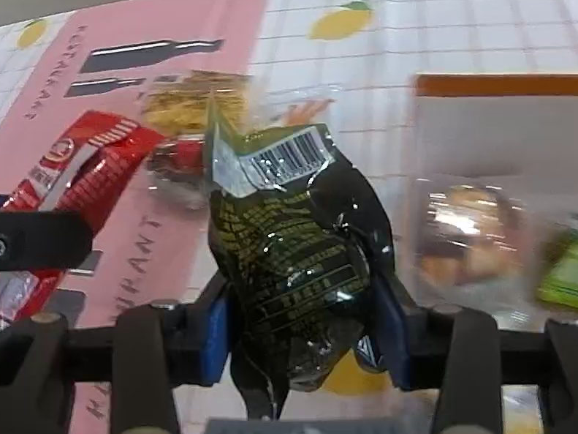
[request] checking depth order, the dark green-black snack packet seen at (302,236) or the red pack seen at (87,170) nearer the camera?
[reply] the dark green-black snack packet
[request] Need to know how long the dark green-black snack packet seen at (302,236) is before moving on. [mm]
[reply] 67 mm
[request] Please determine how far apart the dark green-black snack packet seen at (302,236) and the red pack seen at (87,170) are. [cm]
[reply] 7.6 cm
